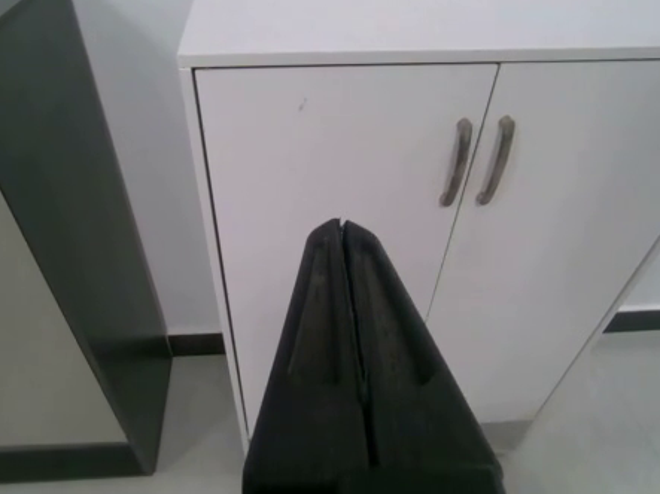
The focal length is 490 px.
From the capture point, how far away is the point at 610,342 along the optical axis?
40.84 inches

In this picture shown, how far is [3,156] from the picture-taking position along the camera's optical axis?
402 millimetres

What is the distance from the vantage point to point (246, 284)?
0.51 m

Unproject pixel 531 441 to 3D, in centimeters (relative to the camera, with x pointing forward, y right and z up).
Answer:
(88.8, 36.0, -35.1)

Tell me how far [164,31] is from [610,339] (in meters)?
1.01

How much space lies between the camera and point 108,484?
30.66 inches

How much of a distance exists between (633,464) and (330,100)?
2.862 feet

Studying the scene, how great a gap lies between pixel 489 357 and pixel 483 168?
312mm

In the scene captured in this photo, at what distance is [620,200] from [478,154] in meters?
0.17

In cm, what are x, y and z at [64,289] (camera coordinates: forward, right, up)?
(50.7, -28.6, -4.6)

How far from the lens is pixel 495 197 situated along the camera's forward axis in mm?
472

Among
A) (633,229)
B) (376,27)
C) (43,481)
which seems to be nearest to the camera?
(376,27)

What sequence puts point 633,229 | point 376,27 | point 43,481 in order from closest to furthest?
point 376,27, point 633,229, point 43,481

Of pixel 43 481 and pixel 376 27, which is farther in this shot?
pixel 43 481

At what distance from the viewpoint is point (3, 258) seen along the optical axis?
17.99 inches

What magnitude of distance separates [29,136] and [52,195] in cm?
6.8

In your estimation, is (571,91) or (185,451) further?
(185,451)

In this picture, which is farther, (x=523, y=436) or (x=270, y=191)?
(x=523, y=436)

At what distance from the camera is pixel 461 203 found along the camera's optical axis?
47.3cm

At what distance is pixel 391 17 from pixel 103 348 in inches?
20.15

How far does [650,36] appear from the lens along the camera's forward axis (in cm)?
40.6

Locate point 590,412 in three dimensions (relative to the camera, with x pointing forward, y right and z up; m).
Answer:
(0.931, 0.486, -0.312)

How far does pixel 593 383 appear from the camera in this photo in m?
0.97
